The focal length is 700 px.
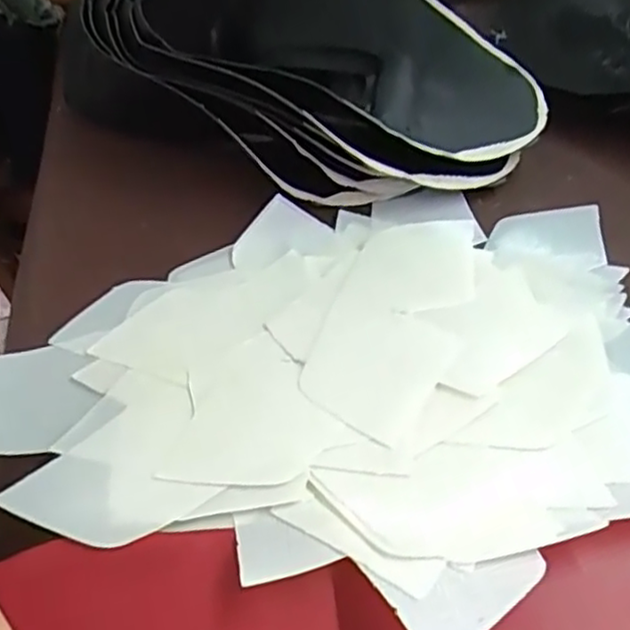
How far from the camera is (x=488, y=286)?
0.32 m

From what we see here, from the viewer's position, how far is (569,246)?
0.34 m

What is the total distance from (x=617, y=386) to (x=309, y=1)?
299mm

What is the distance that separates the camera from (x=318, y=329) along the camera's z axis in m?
0.31

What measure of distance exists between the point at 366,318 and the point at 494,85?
0.19 metres

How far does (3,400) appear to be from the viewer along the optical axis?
0.960 ft

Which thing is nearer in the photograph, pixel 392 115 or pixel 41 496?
pixel 41 496

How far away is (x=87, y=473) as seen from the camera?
25.5 centimetres

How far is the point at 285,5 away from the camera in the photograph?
0.43 meters

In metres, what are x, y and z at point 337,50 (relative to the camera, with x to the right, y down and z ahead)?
(0.014, -0.168, 0.439)

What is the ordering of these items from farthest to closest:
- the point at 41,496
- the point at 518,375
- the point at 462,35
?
the point at 462,35
the point at 518,375
the point at 41,496

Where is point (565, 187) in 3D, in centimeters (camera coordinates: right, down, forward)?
(14.0, -7.1, 38.5)

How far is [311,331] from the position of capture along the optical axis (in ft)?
1.01

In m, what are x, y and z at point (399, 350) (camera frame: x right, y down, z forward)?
(0.036, 0.015, 0.293)

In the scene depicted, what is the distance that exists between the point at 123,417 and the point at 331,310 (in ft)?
0.33

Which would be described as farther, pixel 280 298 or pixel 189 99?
pixel 189 99

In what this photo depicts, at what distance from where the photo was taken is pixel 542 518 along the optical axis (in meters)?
0.22

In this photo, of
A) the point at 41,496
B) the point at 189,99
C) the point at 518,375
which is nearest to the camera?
the point at 41,496

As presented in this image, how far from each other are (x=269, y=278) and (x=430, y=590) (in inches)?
6.99

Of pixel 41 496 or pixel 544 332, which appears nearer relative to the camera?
pixel 41 496

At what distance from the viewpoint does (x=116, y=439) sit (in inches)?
10.62

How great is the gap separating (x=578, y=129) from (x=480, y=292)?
155 mm

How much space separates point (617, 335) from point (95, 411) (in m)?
0.22
